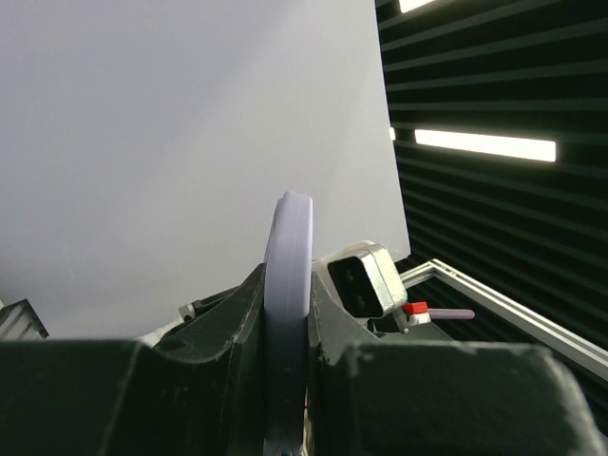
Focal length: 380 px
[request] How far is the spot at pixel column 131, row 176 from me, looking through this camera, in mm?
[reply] About 758 mm
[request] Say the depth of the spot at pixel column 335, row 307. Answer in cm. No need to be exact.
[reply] About 10 cm
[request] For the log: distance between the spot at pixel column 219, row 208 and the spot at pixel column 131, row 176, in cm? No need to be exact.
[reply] About 19 cm
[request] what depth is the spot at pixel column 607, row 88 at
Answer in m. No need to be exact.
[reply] About 1.65 m
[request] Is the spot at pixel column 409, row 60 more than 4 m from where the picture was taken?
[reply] Nope
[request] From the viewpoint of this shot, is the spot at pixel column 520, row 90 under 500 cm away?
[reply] Yep
